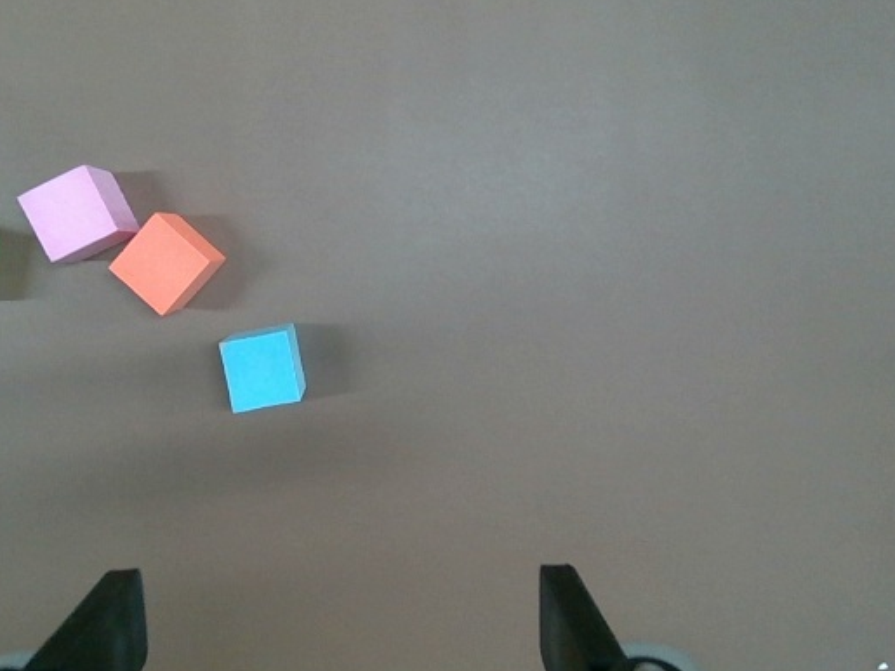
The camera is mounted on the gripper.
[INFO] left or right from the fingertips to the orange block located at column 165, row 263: left
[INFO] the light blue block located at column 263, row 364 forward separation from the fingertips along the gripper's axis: 40.0 cm
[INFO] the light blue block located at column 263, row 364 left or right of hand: left
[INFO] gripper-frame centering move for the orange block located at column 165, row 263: left by 16.8 cm; up by 7.0 cm
